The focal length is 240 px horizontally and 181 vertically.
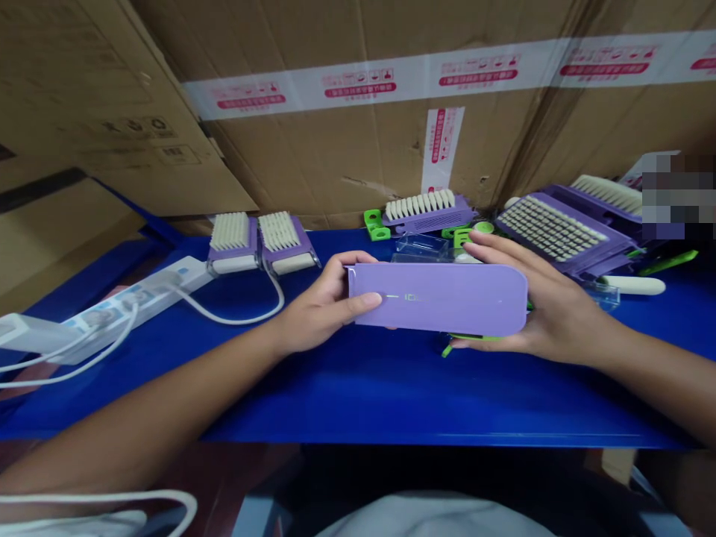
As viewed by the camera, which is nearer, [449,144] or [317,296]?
[317,296]

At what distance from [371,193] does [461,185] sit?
151mm

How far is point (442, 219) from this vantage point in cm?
36.1

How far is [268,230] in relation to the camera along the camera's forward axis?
1.256 ft

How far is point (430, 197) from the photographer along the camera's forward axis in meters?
0.367

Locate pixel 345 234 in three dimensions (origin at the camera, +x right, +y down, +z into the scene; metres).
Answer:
(-0.023, -0.084, 0.438)

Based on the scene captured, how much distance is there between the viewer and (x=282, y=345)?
0.668 feet

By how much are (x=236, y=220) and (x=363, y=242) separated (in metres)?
0.222

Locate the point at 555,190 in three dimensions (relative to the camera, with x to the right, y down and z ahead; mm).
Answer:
(291, -151, 328)

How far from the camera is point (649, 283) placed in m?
0.266

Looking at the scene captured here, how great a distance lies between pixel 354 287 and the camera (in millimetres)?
212

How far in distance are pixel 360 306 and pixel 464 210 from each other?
276 millimetres

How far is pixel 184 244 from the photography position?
50.1cm

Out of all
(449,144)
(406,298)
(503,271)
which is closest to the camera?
(503,271)

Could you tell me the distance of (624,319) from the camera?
0.934ft

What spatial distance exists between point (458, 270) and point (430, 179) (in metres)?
0.278

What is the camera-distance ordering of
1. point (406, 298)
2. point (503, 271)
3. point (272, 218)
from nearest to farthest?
1. point (503, 271)
2. point (406, 298)
3. point (272, 218)

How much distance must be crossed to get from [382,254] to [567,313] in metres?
0.258

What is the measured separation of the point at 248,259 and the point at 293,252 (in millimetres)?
72

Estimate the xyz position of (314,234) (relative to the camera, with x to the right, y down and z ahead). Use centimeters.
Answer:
(-8.0, -8.4, 44.8)

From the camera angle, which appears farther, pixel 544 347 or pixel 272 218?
pixel 272 218

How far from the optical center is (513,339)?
6.98 inches
